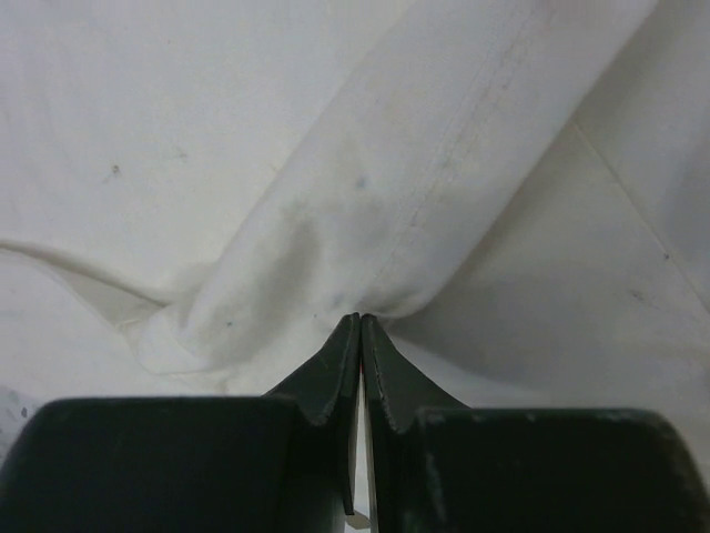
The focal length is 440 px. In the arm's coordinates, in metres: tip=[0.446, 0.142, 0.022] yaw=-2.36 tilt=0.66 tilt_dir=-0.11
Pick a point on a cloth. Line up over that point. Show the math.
Cloth: at (235, 174)
Going straight down, the gripper lands at: (370, 315)
Offset right in the picture ≈ -0.052 m
Offset up in the picture ≈ 0.047 m
Picture right, in the arm's axes = (cos(yaw), sin(yaw)) = (cos(-2.36), sin(-2.36)) = (-0.710, -0.704)
Picture up, in the arm's axes = (-sin(yaw), cos(yaw)) = (0.704, -0.710)
Move = offset right × picture right + offset up × picture up = -0.052 × (-0.710, -0.704) + 0.047 × (0.704, -0.710) = (0.070, 0.003) m
Target = tip + move = (0.446, 0.142) + (0.070, 0.003) = (0.516, 0.145) m
Distance to move = √(0.070² + 0.003²) = 0.070 m
Lined up before moving (within 0.02 m)? 0.070 ≥ 0.02, so no
